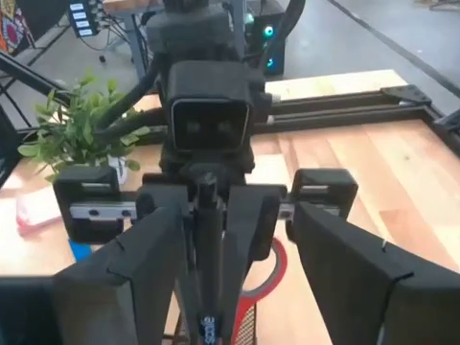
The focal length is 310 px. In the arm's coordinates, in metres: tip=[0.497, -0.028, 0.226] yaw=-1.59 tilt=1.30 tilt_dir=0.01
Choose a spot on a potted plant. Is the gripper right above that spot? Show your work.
Potted plant: at (66, 147)
Where the gripper would land: (242, 294)
Error right in the picture ≈ -0.210 m
Error up in the picture ≈ 0.272 m
Picture right, in the arm's axes = (cos(yaw), sin(yaw)) = (cos(-1.59), sin(-1.59)) = (-0.019, -1.000)
Picture up, in the arm's axes = (-sin(yaw), cos(yaw)) = (1.000, -0.019)
Move = error right × picture right + error up × picture up = -0.210 × (-0.019, -1.000) + 0.272 × (1.000, -0.019) = (0.276, 0.205) m
Target = tip + move = (0.497, -0.028) + (0.276, 0.205) = (0.773, 0.177) m
Length of the move = √(0.276² + 0.205²) = 0.344 m
Lined up (within 0.02 m)? 0.344 ≥ 0.02, so no
